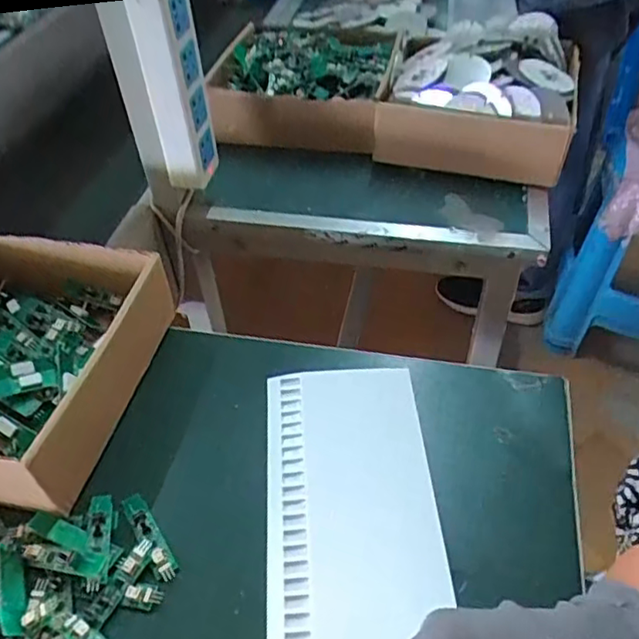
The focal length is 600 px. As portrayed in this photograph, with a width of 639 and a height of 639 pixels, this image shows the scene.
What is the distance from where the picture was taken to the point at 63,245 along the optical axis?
0.49 m

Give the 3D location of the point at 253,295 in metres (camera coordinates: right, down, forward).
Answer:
(-0.078, -0.029, 0.719)

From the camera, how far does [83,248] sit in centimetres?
49.4

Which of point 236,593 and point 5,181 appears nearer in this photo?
point 236,593

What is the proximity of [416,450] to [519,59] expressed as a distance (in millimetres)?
447

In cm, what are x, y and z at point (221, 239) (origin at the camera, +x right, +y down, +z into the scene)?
(-10.5, -8.5, 64.4)

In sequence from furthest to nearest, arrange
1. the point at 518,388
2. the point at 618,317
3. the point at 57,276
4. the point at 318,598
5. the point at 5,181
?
the point at 618,317, the point at 5,181, the point at 57,276, the point at 518,388, the point at 318,598

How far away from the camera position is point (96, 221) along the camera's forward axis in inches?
31.66

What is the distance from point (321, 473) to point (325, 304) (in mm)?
327

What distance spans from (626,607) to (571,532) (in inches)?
4.54

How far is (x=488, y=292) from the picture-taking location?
0.64 metres

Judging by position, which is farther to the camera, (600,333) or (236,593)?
(600,333)

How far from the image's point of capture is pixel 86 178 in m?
0.77

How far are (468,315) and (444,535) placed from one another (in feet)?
1.13

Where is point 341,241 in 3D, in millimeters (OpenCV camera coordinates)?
(22, -78, 605)

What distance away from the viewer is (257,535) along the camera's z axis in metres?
0.39

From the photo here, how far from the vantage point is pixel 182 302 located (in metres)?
0.72

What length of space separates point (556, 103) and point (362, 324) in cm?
31.5

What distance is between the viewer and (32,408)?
1.434 feet

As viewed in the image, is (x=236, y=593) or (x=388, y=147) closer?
(x=236, y=593)

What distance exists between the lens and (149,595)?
0.36 metres

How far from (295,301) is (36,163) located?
0.38 meters

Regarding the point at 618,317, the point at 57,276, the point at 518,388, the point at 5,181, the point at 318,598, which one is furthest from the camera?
the point at 618,317
